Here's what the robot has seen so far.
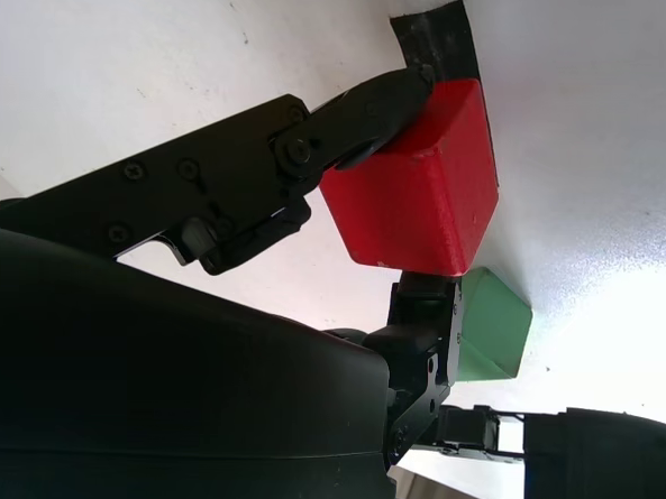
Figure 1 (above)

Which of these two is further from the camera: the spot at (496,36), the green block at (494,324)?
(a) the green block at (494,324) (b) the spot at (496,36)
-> a
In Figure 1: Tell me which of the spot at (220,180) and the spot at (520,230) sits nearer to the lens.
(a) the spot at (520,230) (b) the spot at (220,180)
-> b
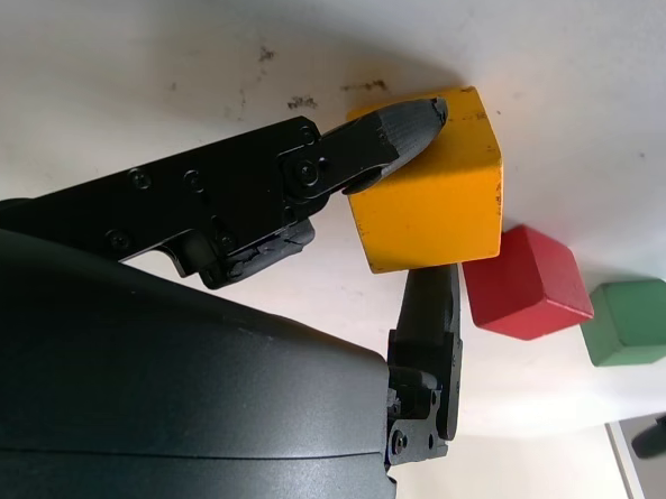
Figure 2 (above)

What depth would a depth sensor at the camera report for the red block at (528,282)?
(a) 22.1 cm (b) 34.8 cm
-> a
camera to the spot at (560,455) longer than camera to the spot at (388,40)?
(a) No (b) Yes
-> b
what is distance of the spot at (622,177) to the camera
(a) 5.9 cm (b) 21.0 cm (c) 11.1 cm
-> b
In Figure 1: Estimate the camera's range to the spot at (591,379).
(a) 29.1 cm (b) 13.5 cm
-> a
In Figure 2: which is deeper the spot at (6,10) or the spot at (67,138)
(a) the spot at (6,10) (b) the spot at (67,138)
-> b
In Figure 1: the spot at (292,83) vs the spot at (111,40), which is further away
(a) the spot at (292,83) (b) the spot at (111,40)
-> b
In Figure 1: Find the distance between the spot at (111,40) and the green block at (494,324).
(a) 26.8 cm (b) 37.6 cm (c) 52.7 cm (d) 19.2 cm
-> a
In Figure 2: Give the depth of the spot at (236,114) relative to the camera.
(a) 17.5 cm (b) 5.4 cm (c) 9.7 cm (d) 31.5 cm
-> a
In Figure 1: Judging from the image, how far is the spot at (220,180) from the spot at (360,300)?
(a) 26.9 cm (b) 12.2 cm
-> a
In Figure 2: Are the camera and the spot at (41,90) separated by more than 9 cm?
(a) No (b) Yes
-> b
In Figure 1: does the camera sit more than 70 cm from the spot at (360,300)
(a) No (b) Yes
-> a
